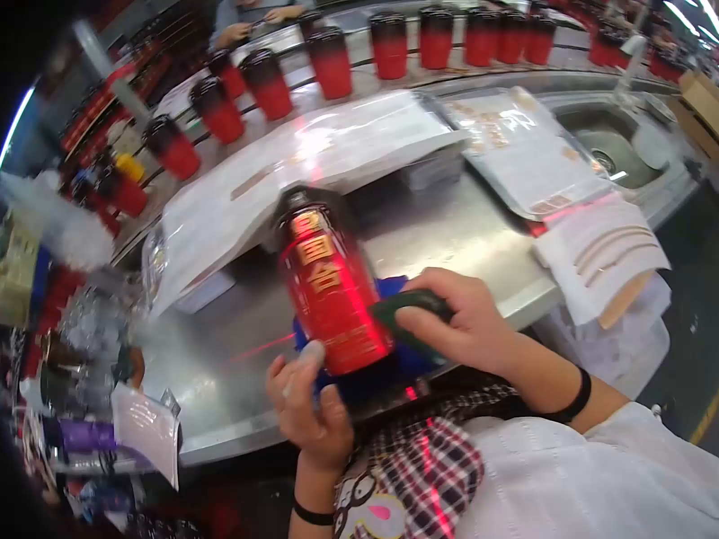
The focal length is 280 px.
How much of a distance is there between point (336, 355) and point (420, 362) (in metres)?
0.102

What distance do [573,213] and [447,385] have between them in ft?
1.094

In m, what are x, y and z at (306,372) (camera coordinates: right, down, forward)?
(-0.046, 0.084, 0.216)

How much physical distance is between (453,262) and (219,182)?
41.8cm

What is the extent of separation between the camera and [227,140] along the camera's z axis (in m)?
0.522

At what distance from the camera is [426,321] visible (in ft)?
0.700

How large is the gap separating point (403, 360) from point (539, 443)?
165 mm

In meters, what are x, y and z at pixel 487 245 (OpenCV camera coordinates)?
(0.176, -0.035, 0.356)

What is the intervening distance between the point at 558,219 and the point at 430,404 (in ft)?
1.098

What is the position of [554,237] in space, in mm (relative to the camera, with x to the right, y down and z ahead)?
(273, -51, 321)

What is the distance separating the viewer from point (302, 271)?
9.65 inches

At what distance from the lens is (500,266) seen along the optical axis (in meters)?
0.341

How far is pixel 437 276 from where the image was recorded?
0.215 meters

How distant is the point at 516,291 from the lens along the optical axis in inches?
12.64

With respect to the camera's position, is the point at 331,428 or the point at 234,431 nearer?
the point at 331,428

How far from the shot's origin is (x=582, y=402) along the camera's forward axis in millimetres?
196

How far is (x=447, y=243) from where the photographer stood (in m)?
0.369

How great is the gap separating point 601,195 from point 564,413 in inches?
14.58

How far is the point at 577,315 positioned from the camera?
28.2 cm
